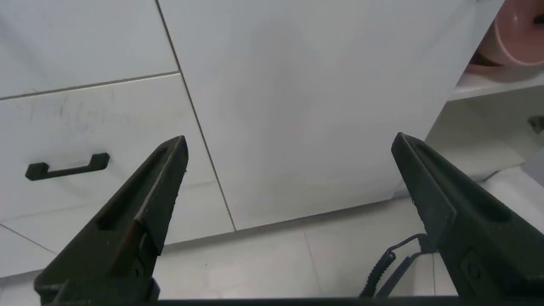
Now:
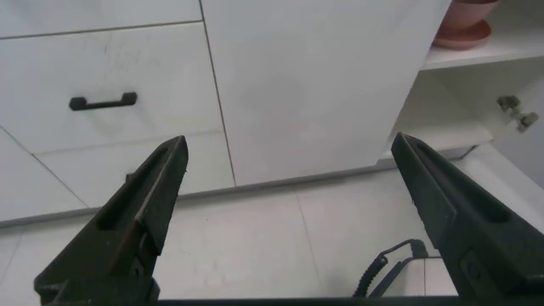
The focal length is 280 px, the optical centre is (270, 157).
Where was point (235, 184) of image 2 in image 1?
[234, 228]
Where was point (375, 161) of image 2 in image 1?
[391, 194]
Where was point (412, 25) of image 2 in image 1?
[441, 57]
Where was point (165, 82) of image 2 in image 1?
[141, 139]
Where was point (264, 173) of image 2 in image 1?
[267, 216]
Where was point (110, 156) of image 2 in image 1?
[87, 215]
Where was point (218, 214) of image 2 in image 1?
[217, 257]
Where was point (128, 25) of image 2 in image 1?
[85, 84]
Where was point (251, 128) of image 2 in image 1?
[249, 177]
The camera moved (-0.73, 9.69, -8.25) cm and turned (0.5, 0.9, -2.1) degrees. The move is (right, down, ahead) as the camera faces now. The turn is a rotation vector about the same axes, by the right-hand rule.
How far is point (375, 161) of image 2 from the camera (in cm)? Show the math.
In image 1: (391, 194)
Lens distortion: small
With the camera's turn undone = (391, 194) rotated by (-0.5, -0.9, 2.1) degrees = (384, 201)
Disparity in y = 201 - 161 = 40 px
Pixels from centre = 201 - 157 = 44 px
Depth = (focal length * move down - pixels from centre * move ahead) / disparity = (280 * 9.69 - 44 * (-8.25)) / 40 = (2713.2 - (-363)) / 40 = 3076.2 / 40 = 76.9 cm
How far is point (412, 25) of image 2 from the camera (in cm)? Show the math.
In image 1: (441, 57)
Lens distortion: small
With the camera's turn undone = (441, 57) rotated by (-0.5, -0.9, 2.1) degrees = (438, 67)
Disparity in y = 67 - 25 = 42 px
Pixels from centre = 67 - 157 = -90 px
Depth = (focal length * move down - pixels from centre * move ahead) / disparity = (280 * 9.69 - (-90) * (-8.25)) / 42 = (2713.2 - 742.5) / 42 = 1970.7 / 42 = 46.9 cm
